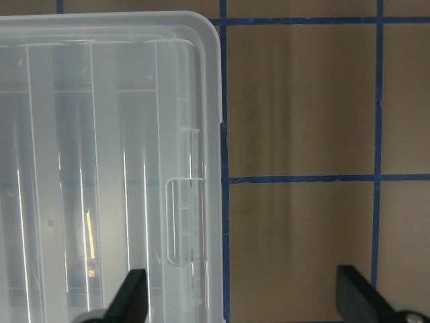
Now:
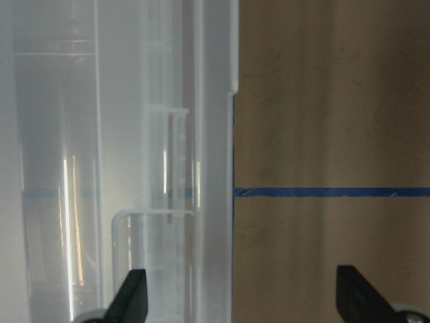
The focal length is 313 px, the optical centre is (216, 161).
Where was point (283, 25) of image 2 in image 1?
[258, 68]
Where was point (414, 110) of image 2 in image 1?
[349, 122]
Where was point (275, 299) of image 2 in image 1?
[258, 255]
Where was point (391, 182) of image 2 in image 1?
[336, 171]
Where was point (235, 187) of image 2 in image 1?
[229, 177]
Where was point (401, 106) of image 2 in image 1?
[340, 120]
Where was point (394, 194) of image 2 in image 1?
[338, 180]
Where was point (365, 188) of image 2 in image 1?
[318, 175]
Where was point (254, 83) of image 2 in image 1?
[240, 107]
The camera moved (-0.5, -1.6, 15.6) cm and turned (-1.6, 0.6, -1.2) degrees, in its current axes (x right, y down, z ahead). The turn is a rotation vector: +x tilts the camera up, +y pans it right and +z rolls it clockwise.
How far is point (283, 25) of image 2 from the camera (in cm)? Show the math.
In image 1: (258, 68)
Lens distortion: small
Corrected for the turn = (258, 68) rotated by (1.6, -0.6, 1.2) degrees = (257, 59)
Disparity in y = 59 - 25 = 34 px
Pixels from centre = 59 - 161 = -102 px
Depth = (focal length * move down - pixels from centre * move ahead) / disparity = (313 * (-1.6) - (-102) * 15.6) / 34 = (-500.8 - (-1591.2)) / 34 = 1090.4 / 34 = 32.1 cm
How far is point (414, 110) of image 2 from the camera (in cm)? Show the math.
In image 1: (349, 122)
Lens distortion: small
Corrected for the turn = (349, 122) rotated by (1.6, -0.6, 1.2) degrees = (347, 116)
Disparity in x = 347 - 414 = -67 px
Pixels from centre = 347 - 216 = 131 px
Depth = (focal length * move right - pixels from centre * move ahead) / disparity = (313 * (-0.5) - 131 * 15.6) / (-67) = (-156.5 - 2043.6) / (-67) = -2200.1 / (-67) = 32.8 cm
